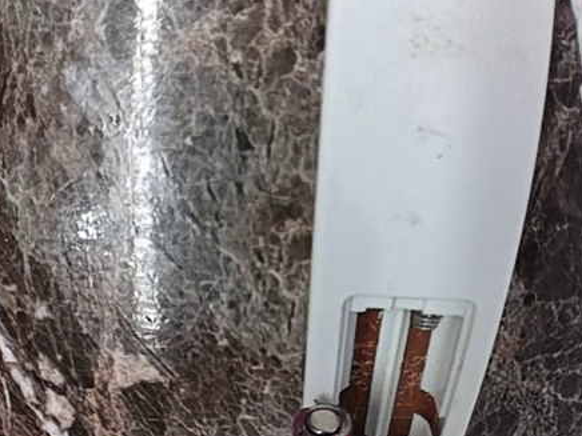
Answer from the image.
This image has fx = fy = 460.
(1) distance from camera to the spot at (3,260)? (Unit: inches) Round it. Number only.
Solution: 4
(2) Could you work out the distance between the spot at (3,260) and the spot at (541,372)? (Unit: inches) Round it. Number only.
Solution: 6
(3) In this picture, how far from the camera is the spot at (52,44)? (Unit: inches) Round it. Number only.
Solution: 4
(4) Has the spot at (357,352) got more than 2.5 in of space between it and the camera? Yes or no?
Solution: Yes.
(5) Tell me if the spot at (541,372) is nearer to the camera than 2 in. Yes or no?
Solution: No.
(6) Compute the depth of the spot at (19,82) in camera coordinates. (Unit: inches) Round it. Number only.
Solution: 4
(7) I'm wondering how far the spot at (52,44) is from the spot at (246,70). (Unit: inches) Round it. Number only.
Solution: 2
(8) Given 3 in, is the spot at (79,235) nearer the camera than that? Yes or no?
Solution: No.
